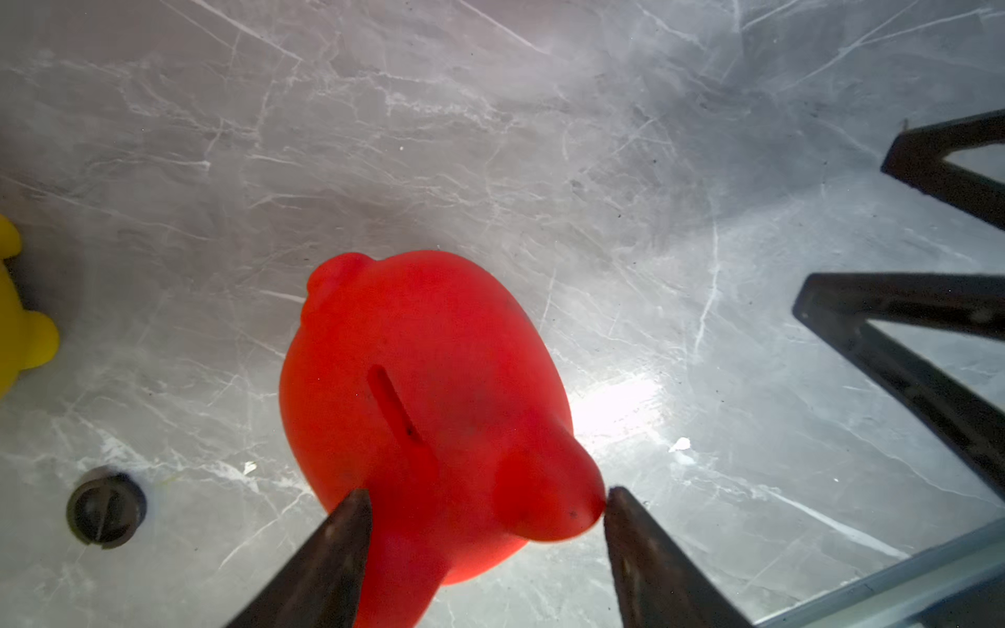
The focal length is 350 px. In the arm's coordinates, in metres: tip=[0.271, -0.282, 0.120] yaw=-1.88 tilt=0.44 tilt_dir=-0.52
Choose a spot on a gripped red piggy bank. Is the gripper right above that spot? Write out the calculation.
Gripped red piggy bank: pixel (424, 402)
Spot straight below the gripper: (491, 502)
Gap right in the picture ≈ -0.019 m
Gap up in the picture ≈ 0.026 m
Picture right, in the arm's axes = (cos(yaw), sin(yaw)) = (cos(-1.88), sin(-1.88)) = (-0.304, -0.953)
Picture up, in the arm's axes = (-sin(yaw), cos(yaw)) = (0.953, -0.304)
Move = gap right * picture right + gap up * picture up = -0.019 * (-0.304, -0.953) + 0.026 * (0.953, -0.304) = (0.031, 0.010) m
Target = tip + move = (0.271, -0.282) + (0.031, 0.010) = (0.302, -0.272) m
Length of the move = sqrt(0.031^2 + 0.010^2) = 0.033 m
Lined up (within 0.02 m)? 0.033 >= 0.02, so no
